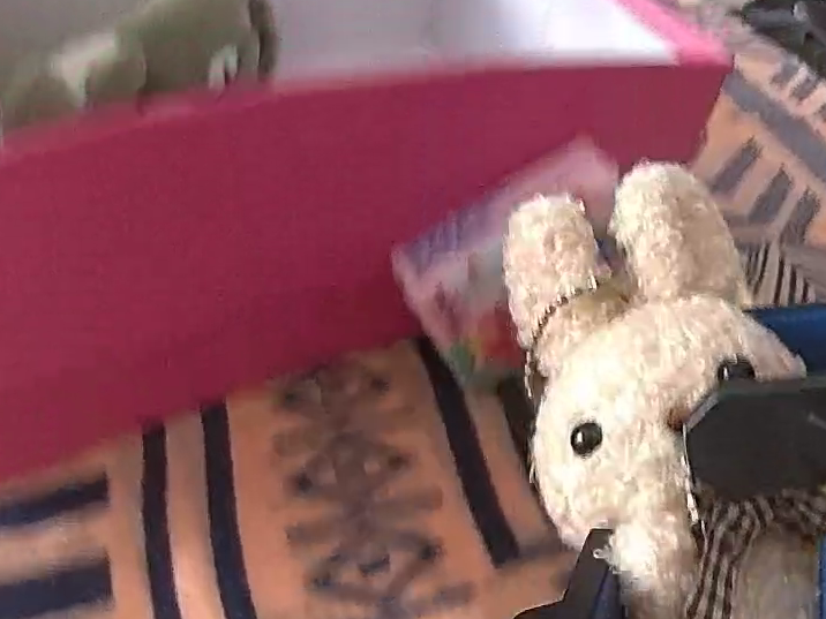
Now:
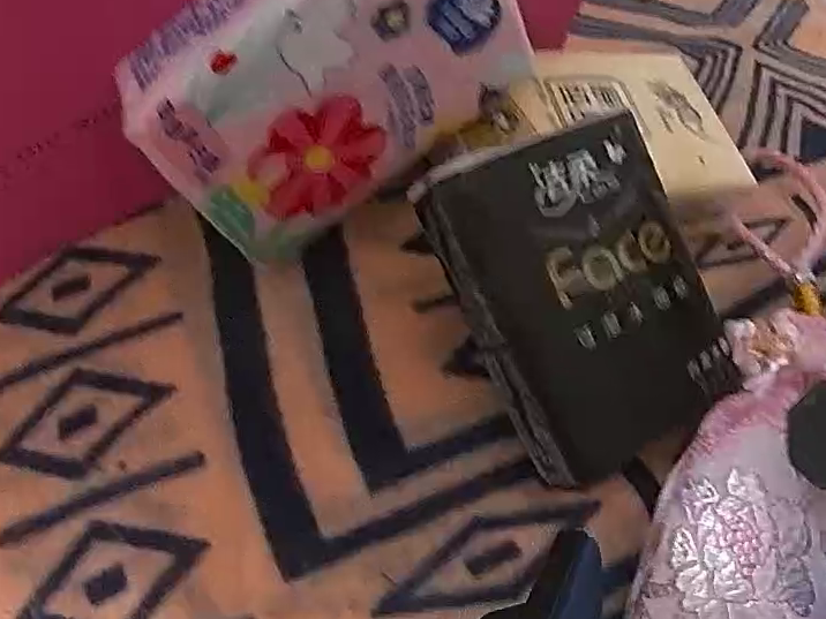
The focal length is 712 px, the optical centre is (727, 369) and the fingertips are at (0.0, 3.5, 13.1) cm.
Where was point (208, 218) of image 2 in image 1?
[444, 358]
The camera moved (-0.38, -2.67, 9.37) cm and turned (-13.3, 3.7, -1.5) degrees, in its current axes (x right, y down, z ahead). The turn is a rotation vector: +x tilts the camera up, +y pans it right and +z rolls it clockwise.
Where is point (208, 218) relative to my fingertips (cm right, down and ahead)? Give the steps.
Same point in image 1: (444, 358)
Lens distortion: too large to triangulate
Estimated depth ≈ 10.2 cm
Right of the camera ≈ -9.4 cm
Down from the camera ≈ -2.8 cm
Offset = (right, down, depth) - fingertips = (-9.4, -2.8, 10.2) - (0.0, 3.5, 13.1) = (-9.4, -6.3, -2.9) cm
Between the fingers? no
